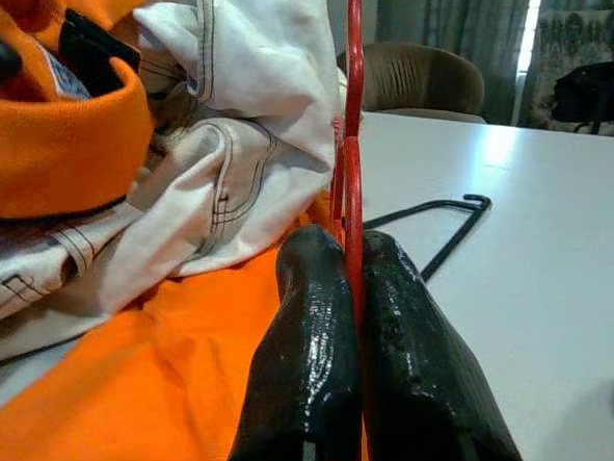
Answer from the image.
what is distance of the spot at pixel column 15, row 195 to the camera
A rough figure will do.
18 cm
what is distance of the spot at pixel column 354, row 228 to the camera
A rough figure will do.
8 cm
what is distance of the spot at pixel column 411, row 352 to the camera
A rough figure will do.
6 cm
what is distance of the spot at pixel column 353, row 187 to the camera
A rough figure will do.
9 cm
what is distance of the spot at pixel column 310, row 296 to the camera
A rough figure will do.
7 cm
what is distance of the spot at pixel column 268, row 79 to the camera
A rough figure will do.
22 cm
